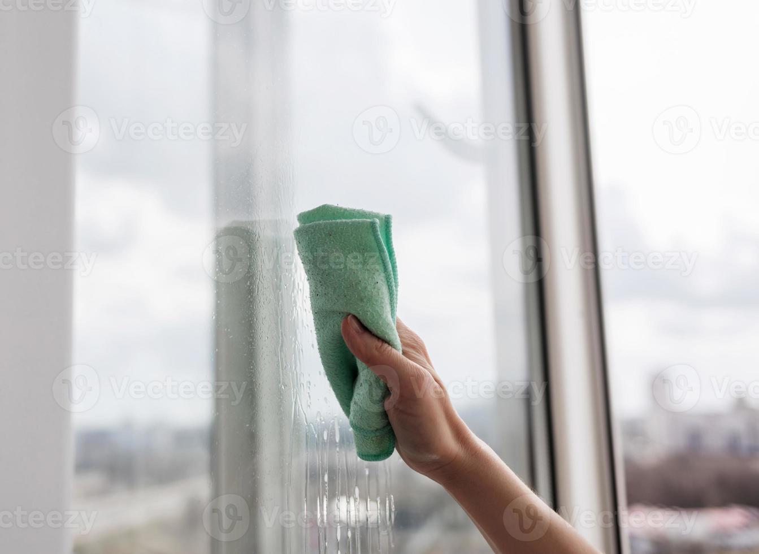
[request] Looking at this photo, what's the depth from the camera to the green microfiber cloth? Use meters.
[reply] 1.002
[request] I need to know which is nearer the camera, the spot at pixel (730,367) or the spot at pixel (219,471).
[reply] spot at pixel (219,471)
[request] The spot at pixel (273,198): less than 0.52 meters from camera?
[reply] Nope
